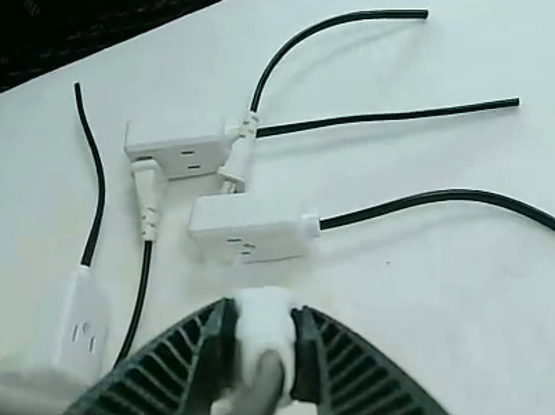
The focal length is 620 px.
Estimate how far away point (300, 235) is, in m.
0.26
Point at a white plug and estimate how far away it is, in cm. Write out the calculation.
Position in the image: (235, 228)
Opposite edges: (189, 228), (318, 228)
Span in pixels = 318 - 189 = 129 px
True span ≈ 5.5 cm
Depth = focal length · true span / span in pixels = 620 · 5.5 / 129 = 26.4 cm
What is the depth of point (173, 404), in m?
0.10
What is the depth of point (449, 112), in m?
0.29
